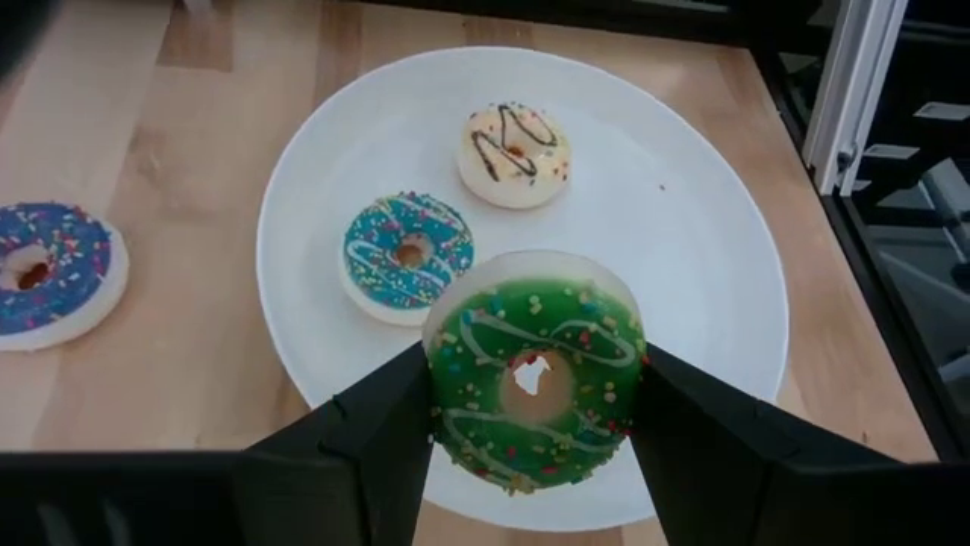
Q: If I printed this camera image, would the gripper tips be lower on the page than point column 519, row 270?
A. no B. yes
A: B
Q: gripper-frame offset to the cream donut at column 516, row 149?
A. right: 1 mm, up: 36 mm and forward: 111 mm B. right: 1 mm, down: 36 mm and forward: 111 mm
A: A
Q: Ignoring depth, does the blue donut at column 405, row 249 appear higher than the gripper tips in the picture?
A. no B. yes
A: B
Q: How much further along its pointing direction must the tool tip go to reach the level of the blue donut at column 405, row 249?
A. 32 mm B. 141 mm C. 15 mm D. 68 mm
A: D
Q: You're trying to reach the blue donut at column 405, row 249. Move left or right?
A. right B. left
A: B
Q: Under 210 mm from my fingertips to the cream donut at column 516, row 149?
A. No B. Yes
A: B
